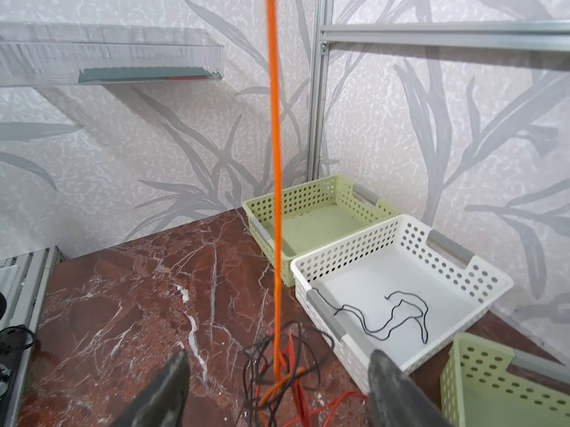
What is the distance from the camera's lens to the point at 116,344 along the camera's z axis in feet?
1.306

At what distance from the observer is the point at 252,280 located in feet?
1.663

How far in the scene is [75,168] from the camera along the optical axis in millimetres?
536

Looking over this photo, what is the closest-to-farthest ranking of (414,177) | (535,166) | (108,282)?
(535,166) < (108,282) < (414,177)

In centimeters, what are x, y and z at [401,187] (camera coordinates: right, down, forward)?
(27.3, -5.6, 60.7)

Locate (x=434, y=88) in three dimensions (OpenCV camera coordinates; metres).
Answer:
(0.280, -0.219, 0.488)

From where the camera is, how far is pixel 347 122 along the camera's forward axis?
0.695 m

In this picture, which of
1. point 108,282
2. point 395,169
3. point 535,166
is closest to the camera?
point 535,166

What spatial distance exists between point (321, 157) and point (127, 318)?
25.88 inches

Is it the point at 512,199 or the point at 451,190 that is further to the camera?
the point at 451,190

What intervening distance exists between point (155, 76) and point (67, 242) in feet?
1.461

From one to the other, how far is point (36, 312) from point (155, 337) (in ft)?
0.793

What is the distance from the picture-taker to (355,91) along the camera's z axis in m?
0.647

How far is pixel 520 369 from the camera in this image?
323mm

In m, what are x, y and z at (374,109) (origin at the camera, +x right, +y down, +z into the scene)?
(0.211, -0.231, 0.613)

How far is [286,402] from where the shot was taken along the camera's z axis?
0.341 metres

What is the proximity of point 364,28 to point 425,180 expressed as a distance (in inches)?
12.91

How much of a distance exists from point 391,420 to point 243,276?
0.460 m

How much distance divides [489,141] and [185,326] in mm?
593

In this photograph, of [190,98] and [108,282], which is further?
[190,98]

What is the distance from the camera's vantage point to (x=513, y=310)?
1.531 ft

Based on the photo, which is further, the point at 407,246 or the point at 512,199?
the point at 407,246

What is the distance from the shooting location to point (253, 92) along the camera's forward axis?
0.662m
